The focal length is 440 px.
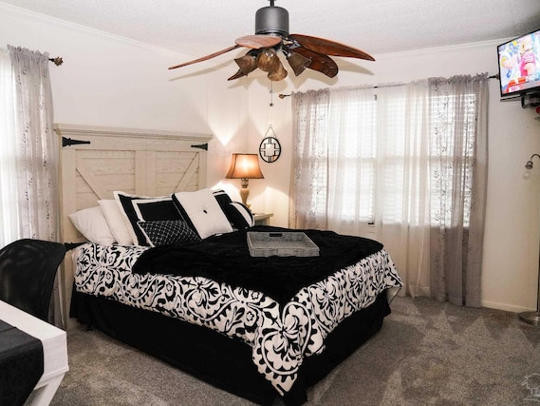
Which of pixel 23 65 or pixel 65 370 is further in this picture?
pixel 23 65

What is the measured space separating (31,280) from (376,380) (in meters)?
2.02

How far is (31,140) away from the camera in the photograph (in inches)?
128

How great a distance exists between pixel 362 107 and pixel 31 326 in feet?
12.4

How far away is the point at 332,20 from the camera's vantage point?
3397mm

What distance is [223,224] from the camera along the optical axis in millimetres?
3853

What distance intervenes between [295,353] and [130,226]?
179cm

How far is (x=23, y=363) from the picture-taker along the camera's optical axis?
4.57 ft

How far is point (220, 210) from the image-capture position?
3.98 meters

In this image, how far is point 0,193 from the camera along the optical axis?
3.11 meters

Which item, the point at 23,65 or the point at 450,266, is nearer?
the point at 23,65

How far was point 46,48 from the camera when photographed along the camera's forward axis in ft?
11.2

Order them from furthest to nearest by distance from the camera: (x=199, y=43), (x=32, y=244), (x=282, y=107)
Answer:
(x=282, y=107), (x=199, y=43), (x=32, y=244)

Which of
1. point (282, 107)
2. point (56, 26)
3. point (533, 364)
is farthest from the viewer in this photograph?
point (282, 107)

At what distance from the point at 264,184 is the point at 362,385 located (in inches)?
122

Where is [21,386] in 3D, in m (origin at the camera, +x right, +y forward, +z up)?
(-0.78, 1.38, -0.57)

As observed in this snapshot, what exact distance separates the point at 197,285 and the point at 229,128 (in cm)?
286

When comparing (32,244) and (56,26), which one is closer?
(32,244)

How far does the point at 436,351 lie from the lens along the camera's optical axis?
313 cm

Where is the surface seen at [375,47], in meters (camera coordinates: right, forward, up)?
(1.00, 4.19, 1.48)

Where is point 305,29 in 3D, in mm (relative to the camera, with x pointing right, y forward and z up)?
(287, 3599, 1422)

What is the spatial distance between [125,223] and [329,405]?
6.71ft

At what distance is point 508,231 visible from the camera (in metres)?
4.00
